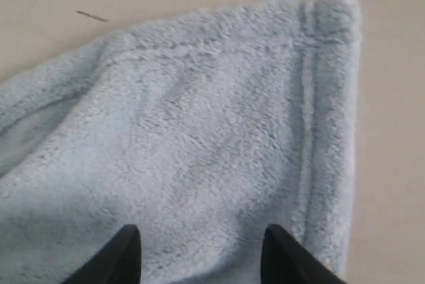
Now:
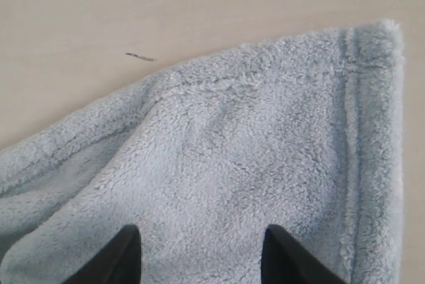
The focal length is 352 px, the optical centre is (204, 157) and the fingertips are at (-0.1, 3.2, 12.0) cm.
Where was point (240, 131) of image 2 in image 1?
[197, 103]
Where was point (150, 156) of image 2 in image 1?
[101, 125]
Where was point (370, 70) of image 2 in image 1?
[327, 45]
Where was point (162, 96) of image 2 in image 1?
[114, 60]
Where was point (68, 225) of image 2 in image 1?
[10, 195]
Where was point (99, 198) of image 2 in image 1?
[44, 167]
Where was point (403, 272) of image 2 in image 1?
[350, 250]
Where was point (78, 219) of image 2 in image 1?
[21, 188]
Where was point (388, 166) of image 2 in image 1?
[341, 145]
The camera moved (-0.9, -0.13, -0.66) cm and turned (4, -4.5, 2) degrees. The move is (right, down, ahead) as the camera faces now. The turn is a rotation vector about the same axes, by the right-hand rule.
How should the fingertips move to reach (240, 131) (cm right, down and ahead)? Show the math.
Match in image 1: (197, 103)
Lens distortion: small
Without the rotation = (197, 103) rotated by (-4, 4.5, -2) degrees = (223, 128)
Parallax in x = 223 − 240 = -17 px
Pixels from centre = 223 − 204 = 19 px
Depth = (focal length × move right − pixels from centre × move ahead) / parallax = (352 × (-0.9) − 19 × (-0.66)) / (-17) = (-316.8 − (-12.54)) / (-17) = -304.26 / (-17) = 17.9 cm
Right of the camera = (x − centre x) × depth / focal length = (240 − 204) × 17.9 / 352 = 1.8 cm
Down from the camera = (y − centre y) × depth / focal length = (131 − 157) × 17.9 / 352 = -1.3 cm
From the fingertips = (right, down, depth) − fingertips = (1.8, -1.3, 17.9) − (-0.1, 3.2, 12.0) = (1.9, -4.5, 5.9) cm
Between the fingers? no
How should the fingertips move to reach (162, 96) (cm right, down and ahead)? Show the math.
Match in image 1: (114, 60)
Lens distortion: small
Without the rotation = (114, 60) rotated by (-4, 4.5, -2) degrees = (141, 90)
Parallax in x = 141 − 162 = -21 px
Pixels from centre = 141 − 204 = -63 px
Depth = (focal length × move right − pixels from centre × move ahead) / parallax = (352 × (-0.9) − (-63) × (-0.66)) / (-21) = (-316.8 − 41.58) / (-21) = -358.38 / (-21) = 17.1 cm
Right of the camera = (x − centre x) × depth / focal length = (162 − 204) × 17.1 / 352 = -2.0 cm
Down from the camera = (y − centre y) × depth / focal length = (96 − 157) × 17.1 / 352 = -3.0 cm
From the fingertips = (right, down, depth) − fingertips = (-2.0, -3.0, 17.1) − (-0.1, 3.2, 12.0) = (-1.9, -6.2, 5.1) cm
Between the fingers? no
